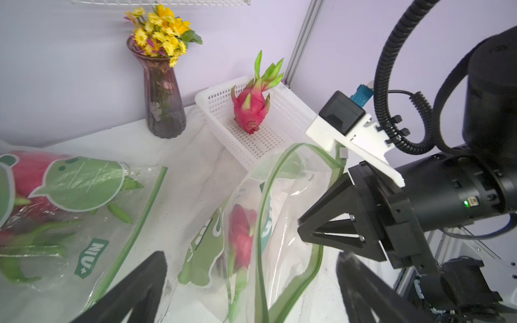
The fingertips would draw level with the bag @ x=76, y=203 after a forward move of 18.2 centimetres.
The side of the gripper that the bag @ x=76, y=203 is on is the left.
